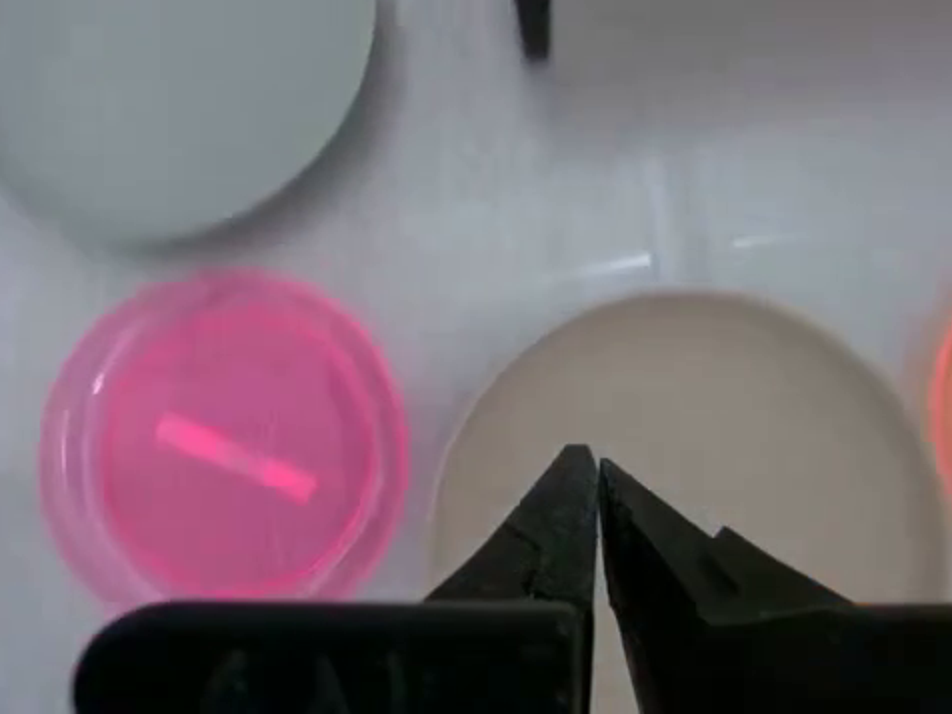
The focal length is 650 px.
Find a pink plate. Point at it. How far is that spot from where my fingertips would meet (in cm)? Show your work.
Where the fingertips would meet: pixel (583, 470), depth ≈ 10.9 cm
Pink plate: pixel (225, 453), depth ≈ 27.4 cm
Forward = object depth - fingertip depth = 27.4 - 10.9 = 16.5 cm
Right of the fingertips ≈ -13.6 cm
Down from the fingertips ≈ 2.1 cm
Straight-line distance = √(forward² + right² + down²) = √(16.5² + (-13.6)² + 2.1²) = 21.5 cm
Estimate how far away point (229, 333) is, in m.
0.278
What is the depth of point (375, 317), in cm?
27.6
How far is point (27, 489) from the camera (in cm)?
28.1
